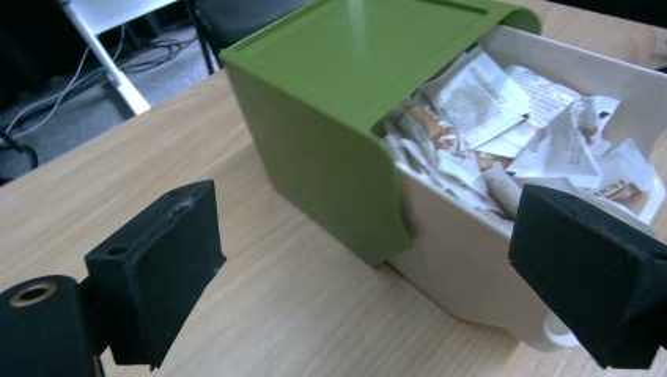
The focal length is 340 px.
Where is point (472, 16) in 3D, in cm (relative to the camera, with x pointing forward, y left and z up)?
(20.5, -8.4, 10.4)

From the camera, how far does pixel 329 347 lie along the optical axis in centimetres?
21.6

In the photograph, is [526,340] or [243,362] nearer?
[526,340]

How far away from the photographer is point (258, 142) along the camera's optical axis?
9.99 inches

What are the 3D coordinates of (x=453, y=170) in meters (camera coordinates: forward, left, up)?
(0.172, -0.061, 0.009)

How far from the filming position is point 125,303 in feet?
0.20

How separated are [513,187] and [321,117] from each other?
0.10 meters

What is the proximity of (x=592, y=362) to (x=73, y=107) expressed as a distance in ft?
6.56

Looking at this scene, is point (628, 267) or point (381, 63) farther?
point (381, 63)

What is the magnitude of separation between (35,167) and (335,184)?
1.64 m

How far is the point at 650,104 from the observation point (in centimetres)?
18.0

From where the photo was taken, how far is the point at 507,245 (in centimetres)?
13.2

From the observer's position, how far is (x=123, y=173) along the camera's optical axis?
0.34 metres

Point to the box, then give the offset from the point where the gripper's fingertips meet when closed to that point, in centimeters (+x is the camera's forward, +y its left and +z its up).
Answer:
[480,291], offset (5.7, -6.4, -4.4)

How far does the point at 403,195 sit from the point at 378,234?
0.05m

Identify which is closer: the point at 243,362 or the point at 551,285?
the point at 551,285

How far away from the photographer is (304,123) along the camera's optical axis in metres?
0.18

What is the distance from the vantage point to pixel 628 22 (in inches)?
15.86
